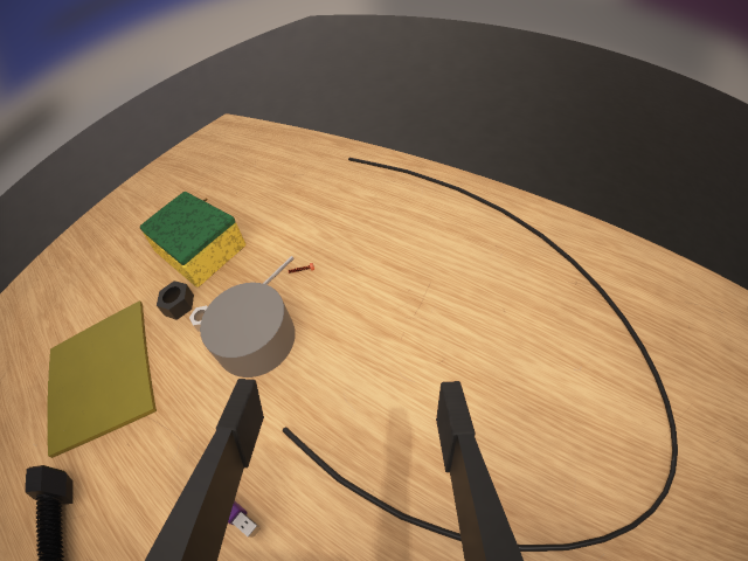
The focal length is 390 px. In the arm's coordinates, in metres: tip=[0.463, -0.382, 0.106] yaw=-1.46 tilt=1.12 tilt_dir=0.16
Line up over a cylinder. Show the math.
Cylinder: at (248, 330)
Where the gripper would land, going straight down: (369, 450)
Error right in the picture ≈ -0.071 m
Error up in the picture ≈ 0.066 m
Picture right, in the arm's axes = (cos(yaw), sin(yaw)) = (cos(-1.46), sin(-1.46)) = (0.111, -0.994)
Picture up, in the arm's axes = (-sin(yaw), cos(yaw)) = (0.994, 0.111)
Move = error right * picture right + error up * picture up = -0.071 * (0.111, -0.994) + 0.066 * (0.994, 0.111) = (0.058, 0.078) m
New position = tip + move = (0.463, -0.382) + (0.058, 0.078) = (0.521, -0.304) m
Length of the move = sqrt(0.058^2 + 0.078^2) = 0.097 m
Lined up already (within 0.02 m)? 0.097 >= 0.02, so no
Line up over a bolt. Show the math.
Bolt: at (303, 268)
Where the gripper would land, going straight down: (369, 450)
Error right in the picture ≈ -0.050 m
Error up in the picture ≈ 0.134 m
Picture right, in the arm's axes = (cos(yaw), sin(yaw)) = (cos(-1.46), sin(-1.46)) = (0.111, -0.994)
Picture up, in the arm's axes = (-sin(yaw), cos(yaw)) = (0.994, 0.111)
Move = error right * picture right + error up * picture up = -0.050 * (0.111, -0.994) + 0.134 * (0.994, 0.111) = (0.128, 0.065) m
New position = tip + move = (0.463, -0.382) + (0.128, 0.065) = (0.591, -0.317) m
Length of the move = sqrt(0.128^2 + 0.065^2) = 0.144 m
Lined up already (within 0.02 m)? 0.144 >= 0.02, so no
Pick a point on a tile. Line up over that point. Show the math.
Tile: at (98, 381)
Where the gripper would land, going straight down: (369, 450)
Error right in the picture ≈ -0.204 m
Error up in the picture ≈ 0.037 m
Picture right, in the arm's axes = (cos(yaw), sin(yaw)) = (cos(-1.46), sin(-1.46)) = (0.111, -0.994)
Picture up, in the arm's axes = (-sin(yaw), cos(yaw)) = (0.994, 0.111)
Move = error right * picture right + error up * picture up = -0.204 * (0.111, -0.994) + 0.037 * (0.994, 0.111) = (0.014, 0.207) m
New position = tip + move = (0.463, -0.382) + (0.014, 0.207) = (0.477, -0.175) m
Length of the move = sqrt(0.014^2 + 0.207^2) = 0.207 m
Lined up already (within 0.02 m)? 0.207 >= 0.02, so no
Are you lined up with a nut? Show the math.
Nut: at (198, 317)
Where the gripper would land, going straight down: (369, 450)
Error right in the picture ≈ -0.127 m
Error up in the picture ≈ 0.095 m
Picture right, in the arm's axes = (cos(yaw), sin(yaw)) = (cos(-1.46), sin(-1.46)) = (0.111, -0.994)
Picture up, in the arm's axes = (-sin(yaw), cos(yaw)) = (0.994, 0.111)
Move = error right * picture right + error up * picture up = -0.127 * (0.111, -0.994) + 0.095 * (0.994, 0.111) = (0.080, 0.137) m
New position = tip + move = (0.463, -0.382) + (0.080, 0.137) = (0.543, -0.245) m
Length of the move = sqrt(0.080^2 + 0.137^2) = 0.159 m
Lined up (within 0.02 m)? 0.159 >= 0.02, so no
